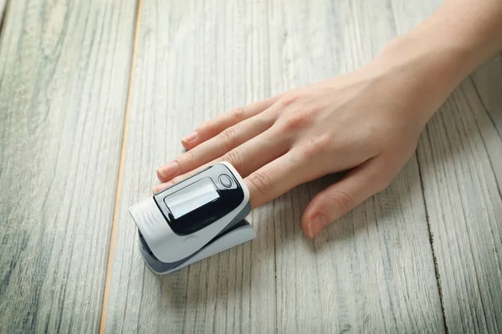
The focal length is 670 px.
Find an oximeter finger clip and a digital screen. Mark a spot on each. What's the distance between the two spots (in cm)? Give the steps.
Oximeter finger clip: pixel (194, 219), depth ~ 31.7 cm
Digital screen: pixel (192, 197), depth ~ 32.0 cm
Gap in the image plane ~ 1.0 cm
Depth gap = 32.0 - 31.7 = 0.3 cm
Total distance = sqrt(gap in the image plane**2 + depth gap**2) = sqrt(1.0**2 + 0.3**2) = 1.0 cm
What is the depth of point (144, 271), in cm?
34.3
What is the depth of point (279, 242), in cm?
35.2
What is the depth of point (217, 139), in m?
0.363
